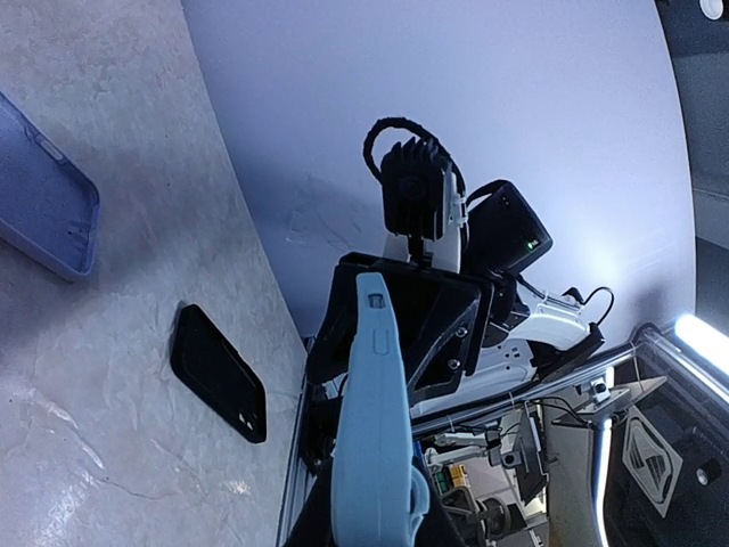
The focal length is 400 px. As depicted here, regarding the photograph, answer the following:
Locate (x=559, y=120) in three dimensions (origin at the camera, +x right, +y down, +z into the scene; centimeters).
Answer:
(36.2, -28.8, 65.4)

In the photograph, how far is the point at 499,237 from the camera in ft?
0.995

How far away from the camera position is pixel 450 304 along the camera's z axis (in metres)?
0.220

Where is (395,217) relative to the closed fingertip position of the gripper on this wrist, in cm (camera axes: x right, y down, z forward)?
(1.6, -8.3, 12.9)

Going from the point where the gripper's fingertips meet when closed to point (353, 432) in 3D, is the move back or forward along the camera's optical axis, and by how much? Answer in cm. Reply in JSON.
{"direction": "back", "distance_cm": 2.5}

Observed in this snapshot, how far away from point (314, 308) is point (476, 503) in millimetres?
1977

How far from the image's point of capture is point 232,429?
0.347 m

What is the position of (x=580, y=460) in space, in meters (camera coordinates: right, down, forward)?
(2.726, 2.365, 4.237)

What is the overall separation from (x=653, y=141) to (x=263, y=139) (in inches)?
30.91

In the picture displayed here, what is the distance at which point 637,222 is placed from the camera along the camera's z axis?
72.6 cm

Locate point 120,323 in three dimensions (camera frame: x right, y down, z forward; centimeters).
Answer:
(-16.8, 3.3, 23.9)

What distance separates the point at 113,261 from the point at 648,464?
14.983ft

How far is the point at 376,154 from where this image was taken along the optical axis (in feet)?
2.180

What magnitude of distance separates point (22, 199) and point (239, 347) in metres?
0.296

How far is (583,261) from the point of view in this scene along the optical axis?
749 millimetres

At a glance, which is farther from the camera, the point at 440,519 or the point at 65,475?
the point at 65,475

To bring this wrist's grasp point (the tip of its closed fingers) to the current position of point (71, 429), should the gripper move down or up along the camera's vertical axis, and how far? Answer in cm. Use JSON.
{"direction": "down", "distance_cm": 3.2}

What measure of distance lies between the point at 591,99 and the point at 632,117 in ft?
0.366

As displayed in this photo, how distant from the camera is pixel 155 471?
219 millimetres

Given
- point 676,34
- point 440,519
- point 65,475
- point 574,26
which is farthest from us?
point 676,34

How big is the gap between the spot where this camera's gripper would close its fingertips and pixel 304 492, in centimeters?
43.2

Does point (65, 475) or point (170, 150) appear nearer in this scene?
point (65, 475)

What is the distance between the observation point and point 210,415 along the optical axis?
317 millimetres

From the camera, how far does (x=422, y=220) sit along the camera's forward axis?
0.718 ft

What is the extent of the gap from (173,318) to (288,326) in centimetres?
34.0

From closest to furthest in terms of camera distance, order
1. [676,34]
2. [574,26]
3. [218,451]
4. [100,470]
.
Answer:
[100,470]
[218,451]
[574,26]
[676,34]
